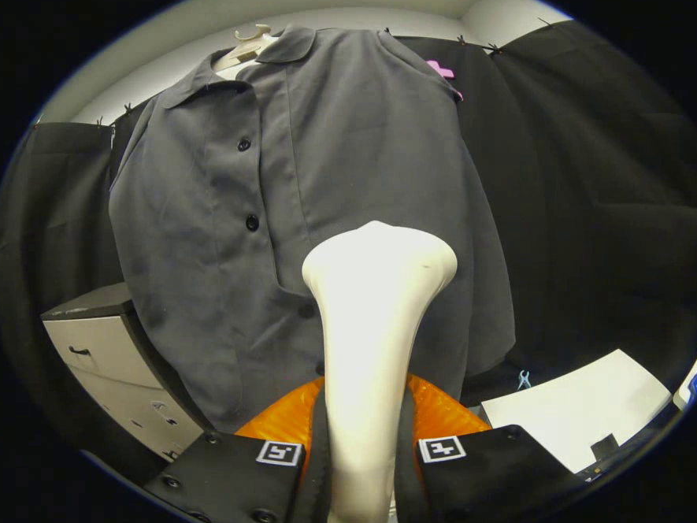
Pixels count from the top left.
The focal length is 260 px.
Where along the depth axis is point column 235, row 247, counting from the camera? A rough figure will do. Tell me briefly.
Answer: About 9 in from the camera.
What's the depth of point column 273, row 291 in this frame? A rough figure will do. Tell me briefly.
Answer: The depth is 9 in.
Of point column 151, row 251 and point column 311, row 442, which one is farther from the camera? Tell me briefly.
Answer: I'd go with point column 151, row 251.
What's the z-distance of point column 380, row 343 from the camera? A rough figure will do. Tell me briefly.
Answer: That's 4 in.
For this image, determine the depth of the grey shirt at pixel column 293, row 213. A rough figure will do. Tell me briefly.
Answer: 9 in, roughly.
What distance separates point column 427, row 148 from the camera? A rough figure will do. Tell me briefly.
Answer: Roughly 8 in from the viewpoint.
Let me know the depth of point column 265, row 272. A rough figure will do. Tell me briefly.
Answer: About 9 in from the camera.
